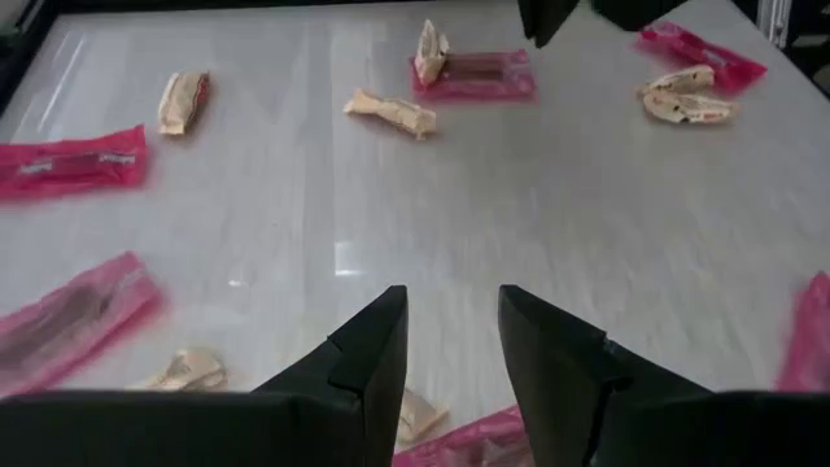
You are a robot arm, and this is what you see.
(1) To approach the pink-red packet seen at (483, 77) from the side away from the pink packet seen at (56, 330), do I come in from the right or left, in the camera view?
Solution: right
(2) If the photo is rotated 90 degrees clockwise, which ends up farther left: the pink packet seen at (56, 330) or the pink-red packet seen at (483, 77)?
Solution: the pink packet
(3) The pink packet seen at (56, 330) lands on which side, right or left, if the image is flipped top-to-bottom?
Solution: left
